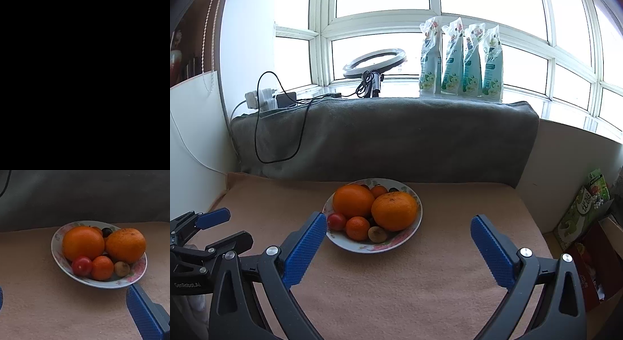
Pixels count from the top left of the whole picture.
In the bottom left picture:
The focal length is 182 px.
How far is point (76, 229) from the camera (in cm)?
30.0
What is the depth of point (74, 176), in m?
0.315
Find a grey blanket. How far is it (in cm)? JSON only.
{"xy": [38, 181], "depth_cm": 29.9}
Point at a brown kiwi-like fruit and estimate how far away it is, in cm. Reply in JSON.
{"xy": [121, 268], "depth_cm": 28.2}
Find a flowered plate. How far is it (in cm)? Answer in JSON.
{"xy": [139, 273], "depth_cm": 28.5}
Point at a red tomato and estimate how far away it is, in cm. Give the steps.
Location: (81, 266)
Edge pixels: (71, 266), (92, 266)
Span in the image = 92 - 71 = 21 px
True span ≈ 3.1 cm
Distance = focal length · true span / span in the image = 182 · 3.1 / 21 = 26.9 cm
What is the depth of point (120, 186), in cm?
36.3
